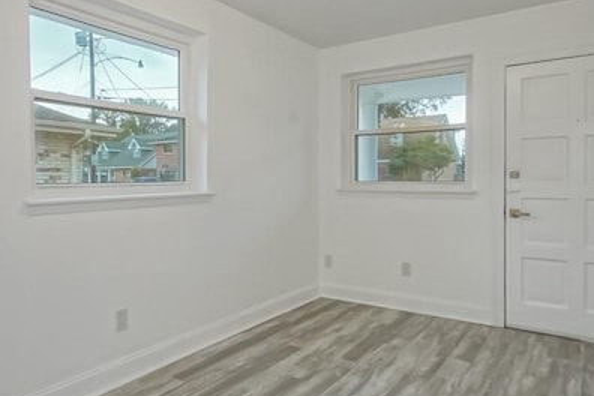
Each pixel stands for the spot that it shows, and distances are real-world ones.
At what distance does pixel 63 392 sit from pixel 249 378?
960 millimetres

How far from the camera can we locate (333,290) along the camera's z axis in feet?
14.1

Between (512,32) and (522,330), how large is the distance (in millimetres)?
2243

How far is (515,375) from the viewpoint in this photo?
2.69 metres

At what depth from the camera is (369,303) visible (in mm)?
4080

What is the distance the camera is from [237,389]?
2.54 meters

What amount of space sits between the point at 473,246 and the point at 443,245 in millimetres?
237

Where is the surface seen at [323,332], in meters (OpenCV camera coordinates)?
(0.20, 0.98, 3.40)

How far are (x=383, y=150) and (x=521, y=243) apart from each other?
54.5 inches

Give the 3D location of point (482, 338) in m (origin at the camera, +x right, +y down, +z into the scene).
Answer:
(1.33, 0.99, 3.27)

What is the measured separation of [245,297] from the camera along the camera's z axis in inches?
137

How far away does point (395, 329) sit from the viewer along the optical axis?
11.3ft

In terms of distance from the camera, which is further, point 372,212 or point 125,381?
point 372,212

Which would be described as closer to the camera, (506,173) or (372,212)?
(506,173)

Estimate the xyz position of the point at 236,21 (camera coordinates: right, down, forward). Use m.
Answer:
(-0.46, -1.34, 3.28)

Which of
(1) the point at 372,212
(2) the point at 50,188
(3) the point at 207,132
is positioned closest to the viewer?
(2) the point at 50,188

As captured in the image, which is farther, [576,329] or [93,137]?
[576,329]

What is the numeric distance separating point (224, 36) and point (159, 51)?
500 mm

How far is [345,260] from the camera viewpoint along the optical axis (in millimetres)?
4236

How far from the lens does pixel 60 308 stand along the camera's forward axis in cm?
231

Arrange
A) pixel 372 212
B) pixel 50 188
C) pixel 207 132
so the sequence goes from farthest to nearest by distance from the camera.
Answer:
pixel 372 212 > pixel 207 132 > pixel 50 188

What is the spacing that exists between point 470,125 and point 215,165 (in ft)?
6.83

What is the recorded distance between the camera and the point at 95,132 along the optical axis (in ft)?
8.36
